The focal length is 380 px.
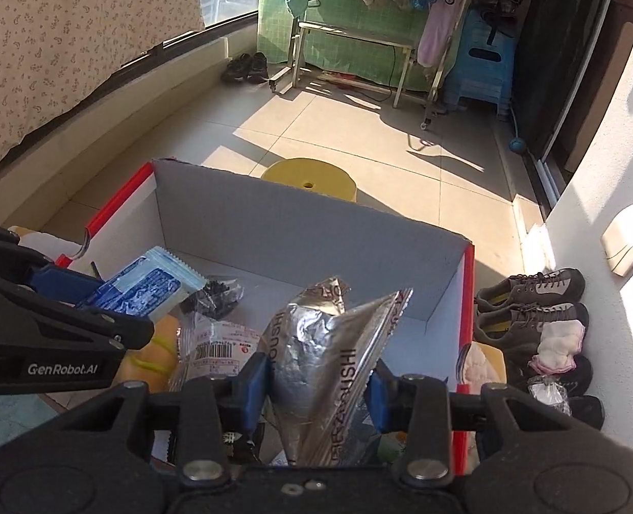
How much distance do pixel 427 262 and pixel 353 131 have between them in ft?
4.123

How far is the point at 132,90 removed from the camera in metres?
1.125

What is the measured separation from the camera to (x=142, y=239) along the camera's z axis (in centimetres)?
32.1

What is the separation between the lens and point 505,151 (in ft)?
4.894

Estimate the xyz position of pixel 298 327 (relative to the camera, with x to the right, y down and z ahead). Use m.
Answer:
(-0.006, 0.026, 0.138)

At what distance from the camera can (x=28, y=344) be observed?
83mm

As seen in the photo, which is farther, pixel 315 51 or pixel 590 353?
pixel 315 51

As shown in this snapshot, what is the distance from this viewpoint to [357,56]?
67.03 inches

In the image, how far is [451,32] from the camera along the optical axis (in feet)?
4.514

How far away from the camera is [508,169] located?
1.387 m

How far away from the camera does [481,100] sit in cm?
178.6

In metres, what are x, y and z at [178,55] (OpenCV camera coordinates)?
(-0.565, -0.831, 1.335)

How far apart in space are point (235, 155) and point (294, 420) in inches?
47.23

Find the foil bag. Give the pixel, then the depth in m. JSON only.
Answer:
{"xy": [325, 372], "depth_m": 0.125}

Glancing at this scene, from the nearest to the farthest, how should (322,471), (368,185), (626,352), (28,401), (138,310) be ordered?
(322,471)
(138,310)
(28,401)
(626,352)
(368,185)

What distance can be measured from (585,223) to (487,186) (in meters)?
0.591

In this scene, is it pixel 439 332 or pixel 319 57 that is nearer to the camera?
pixel 439 332

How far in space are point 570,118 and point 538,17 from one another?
60.5 cm
